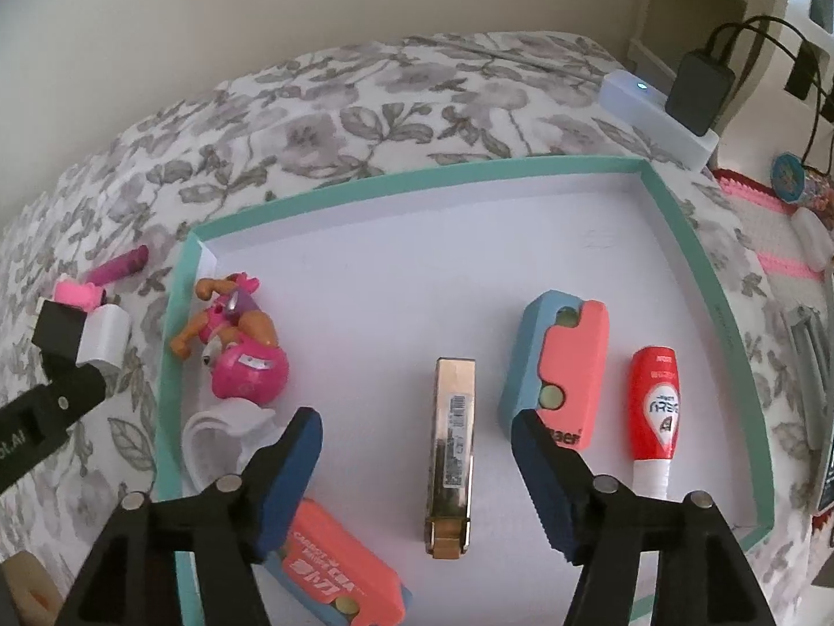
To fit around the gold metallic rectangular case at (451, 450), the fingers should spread 0.016 m.
